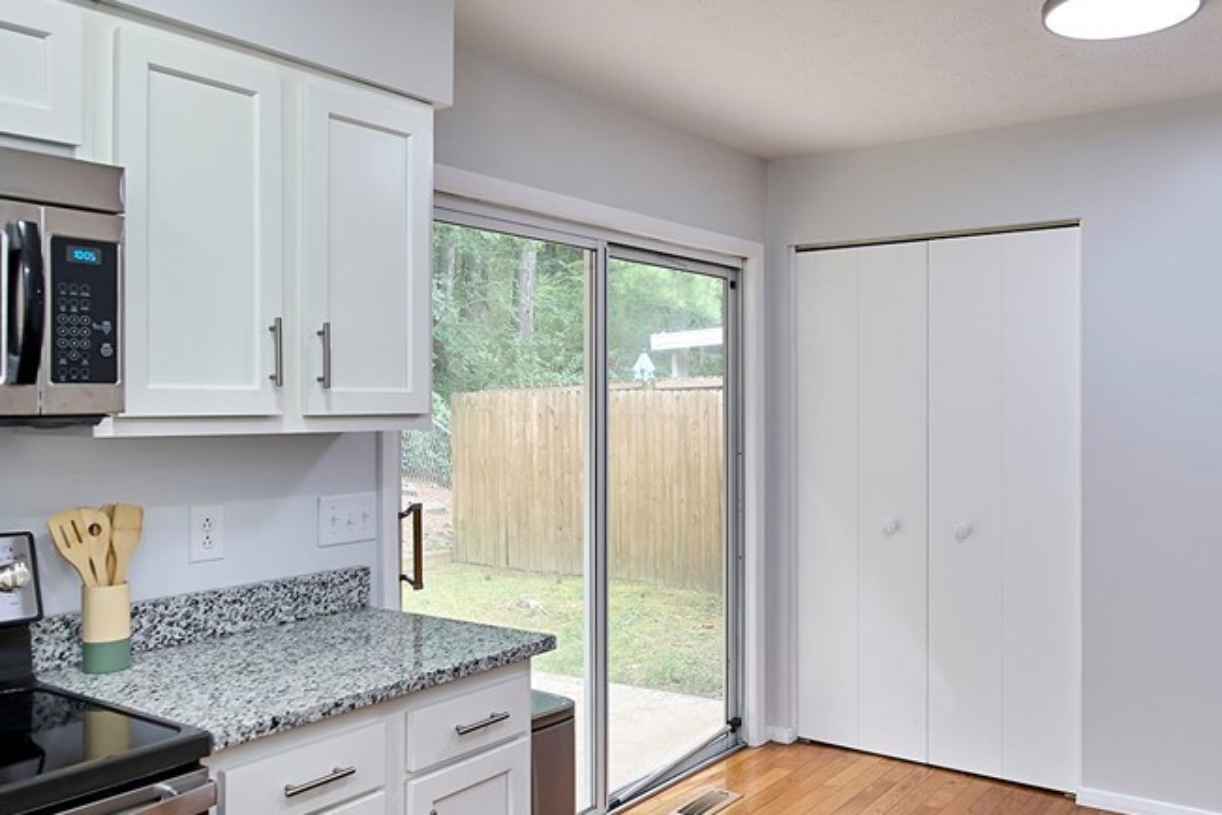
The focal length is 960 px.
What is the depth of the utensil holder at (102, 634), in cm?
189.0
